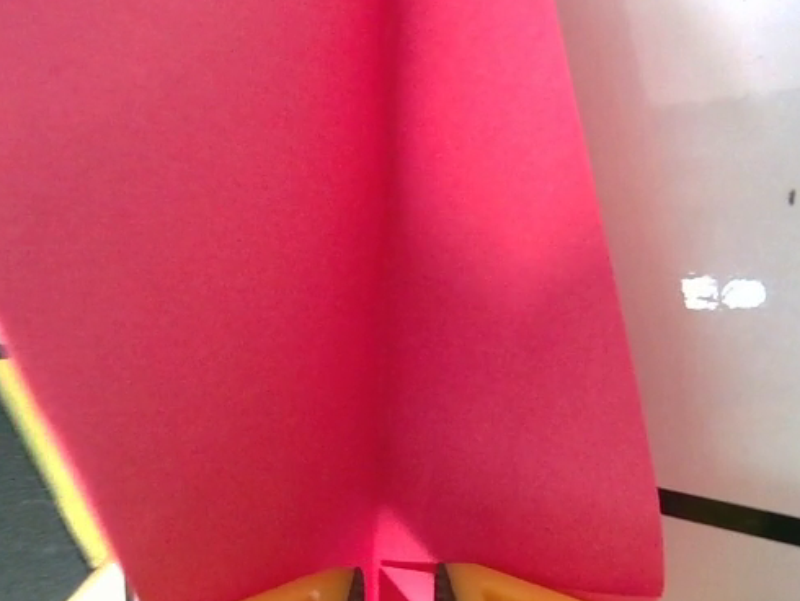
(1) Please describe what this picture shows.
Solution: A folded red or pink sheet fills most of the view, with orange gripper tips at the bottom edge, a shiny white surface with a black stripe on the right, and a yellow strip beside a dark area at the lower left.
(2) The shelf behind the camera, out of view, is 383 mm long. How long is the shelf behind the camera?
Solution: 383 mm
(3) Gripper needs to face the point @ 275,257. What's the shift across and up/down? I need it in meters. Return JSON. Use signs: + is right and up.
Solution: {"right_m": -0.017, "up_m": 0.046}
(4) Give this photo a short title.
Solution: Folded red sheet up close
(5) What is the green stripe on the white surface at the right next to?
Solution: The stripe on the white surface is black, not green, and it meets the edge of the red sheet.
